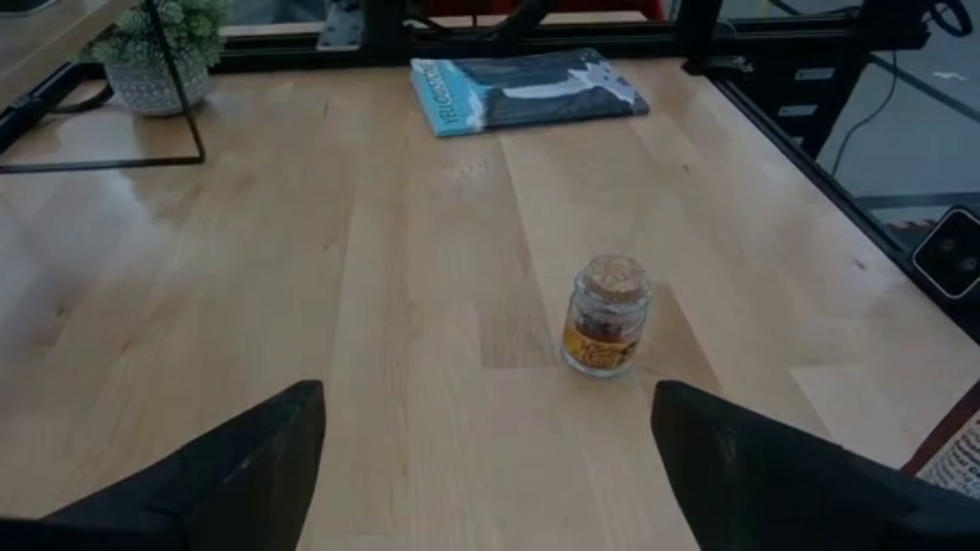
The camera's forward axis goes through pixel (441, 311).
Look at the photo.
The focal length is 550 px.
Using a camera-centered coordinate system with x right, y up, z backward, where is the blue booklet, in inches? (1.6, 8.7, -21.9)
camera frame is x right, y up, z backward. where is the small cork-topped spice jar, in inches? (3.3, 0.2, -10.7)
